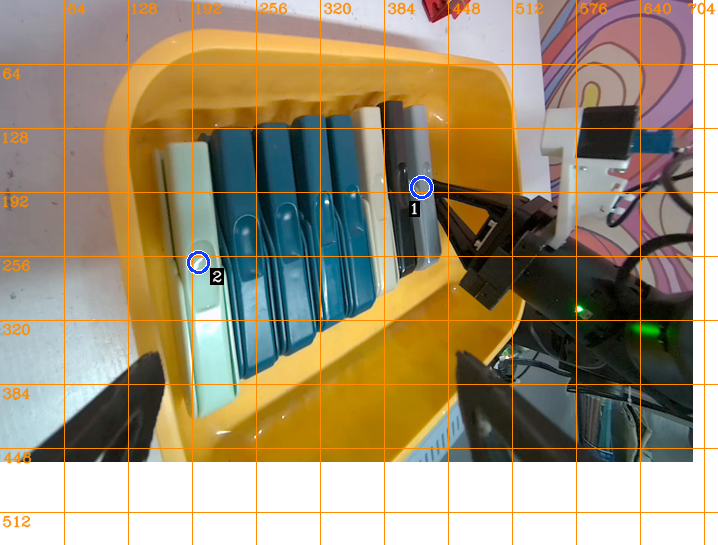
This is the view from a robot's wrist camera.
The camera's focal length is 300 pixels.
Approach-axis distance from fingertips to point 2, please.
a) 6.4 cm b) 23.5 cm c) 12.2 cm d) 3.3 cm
a) 6.4 cm
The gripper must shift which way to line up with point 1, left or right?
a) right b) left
a) right
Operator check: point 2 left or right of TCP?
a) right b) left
b) left
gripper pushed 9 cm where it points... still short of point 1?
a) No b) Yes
b) Yes
